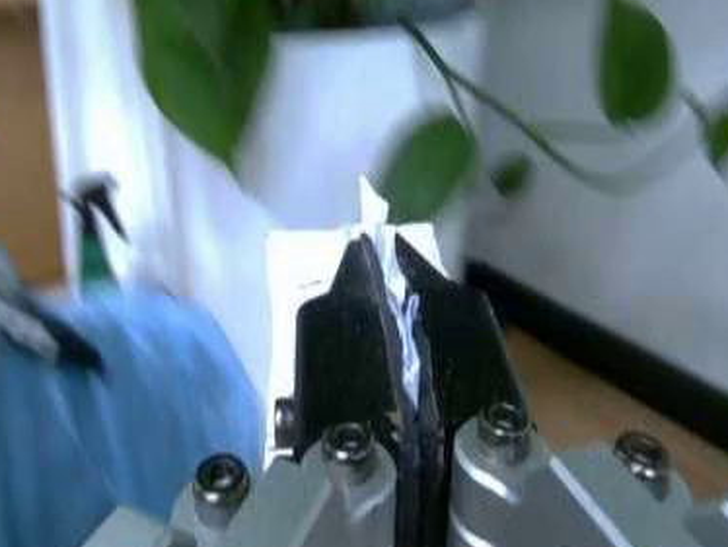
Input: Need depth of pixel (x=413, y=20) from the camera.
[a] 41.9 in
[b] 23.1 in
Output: b
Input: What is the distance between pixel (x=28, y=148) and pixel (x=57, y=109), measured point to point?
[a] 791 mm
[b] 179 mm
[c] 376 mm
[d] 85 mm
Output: b
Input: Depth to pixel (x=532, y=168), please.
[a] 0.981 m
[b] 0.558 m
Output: a
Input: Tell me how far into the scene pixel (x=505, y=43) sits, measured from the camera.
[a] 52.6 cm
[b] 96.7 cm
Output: b
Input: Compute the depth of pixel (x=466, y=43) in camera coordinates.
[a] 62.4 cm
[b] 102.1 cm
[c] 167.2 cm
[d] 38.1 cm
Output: a
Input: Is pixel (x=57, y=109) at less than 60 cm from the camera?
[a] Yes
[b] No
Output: b
